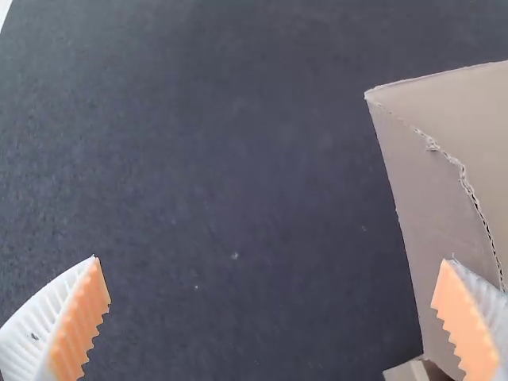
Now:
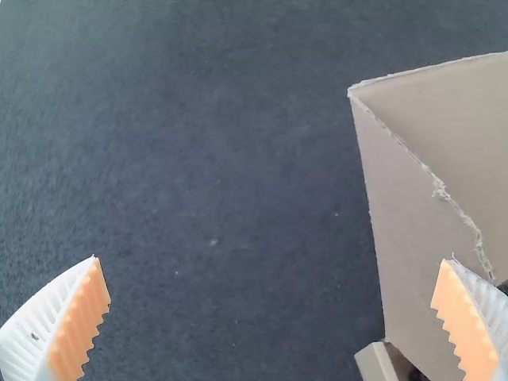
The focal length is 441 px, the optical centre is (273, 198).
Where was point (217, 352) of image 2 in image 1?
[238, 369]
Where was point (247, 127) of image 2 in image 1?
[269, 137]
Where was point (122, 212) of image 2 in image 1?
[139, 223]
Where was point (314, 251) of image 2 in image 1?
[340, 265]
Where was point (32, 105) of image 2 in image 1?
[44, 111]
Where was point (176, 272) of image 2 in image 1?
[196, 286]
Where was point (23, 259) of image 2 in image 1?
[33, 268]
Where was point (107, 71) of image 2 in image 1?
[123, 78]
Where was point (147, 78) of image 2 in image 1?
[165, 86]
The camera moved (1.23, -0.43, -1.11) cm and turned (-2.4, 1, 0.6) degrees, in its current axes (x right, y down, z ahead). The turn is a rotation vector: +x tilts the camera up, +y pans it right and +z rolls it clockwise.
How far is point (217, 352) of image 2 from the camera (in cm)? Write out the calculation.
Same point in image 1: (238, 369)
Lens distortion: too large to triangulate
Depth by eye ≈ 29.1 cm
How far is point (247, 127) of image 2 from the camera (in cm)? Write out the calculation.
Same point in image 1: (269, 137)
Lens distortion: small
With the camera's turn undone = (269, 137) rotated by (2.4, -1, -0.6) degrees = (261, 118)
Disparity in x = 261 - 247 = 14 px
Pixels from centre = 261 - 273 = -12 px
Depth = (focal length × move right - pixels from centre × move ahead) / disparity = (441 × 1.23 - (-12) × (-1.11)) / 14 = (542.43 - 13.32) / 14 = 529.11 / 14 = 37.8 cm
